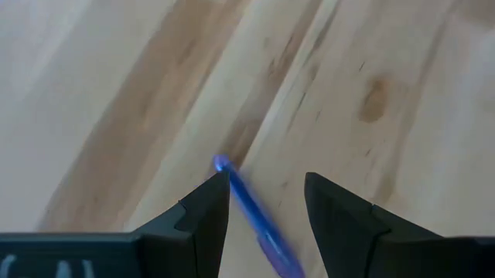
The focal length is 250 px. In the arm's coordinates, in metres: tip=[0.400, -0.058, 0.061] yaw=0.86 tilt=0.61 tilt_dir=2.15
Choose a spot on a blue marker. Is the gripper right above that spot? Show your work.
Blue marker: at (274, 245)
Going straight down, the gripper lands at: (251, 190)
Error right in the picture ~ 0.014 m
Error up in the picture ~ -0.033 m
Picture right, in the arm's axes = (cos(yaw), sin(yaw)) = (cos(0.86), sin(0.86)) = (0.652, 0.758)
Picture up, in the arm's axes = (-sin(yaw), cos(yaw)) = (-0.758, 0.652)
Move = error right * picture right + error up * picture up = 0.014 * (0.652, 0.758) + (-0.033) * (-0.758, 0.652) = (0.034, -0.011) m
Goal = tip + move = (0.400, -0.058) + (0.034, -0.011) = (0.434, -0.069) m
Length of the move = sqrt(0.034**2 + (-0.011)**2) = 0.036 m
Lined up (within 0.02 m)? 0.036 >= 0.02, so no
